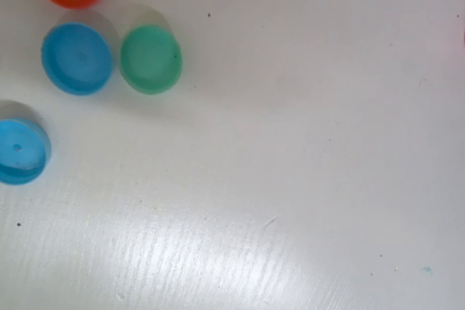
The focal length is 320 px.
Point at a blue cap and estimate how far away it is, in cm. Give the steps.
Location: (13, 143)
Endpoints: (12, 118), (12, 184)
Size in the image = 184 − 118 = 66 px
True size ≈ 2.7 cm
Depth = focal length × true size ÷ size in the image = 320 × 2.7 ÷ 66 = 13.1 cm
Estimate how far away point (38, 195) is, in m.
0.147
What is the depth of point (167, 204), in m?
0.161
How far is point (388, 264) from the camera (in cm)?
20.7
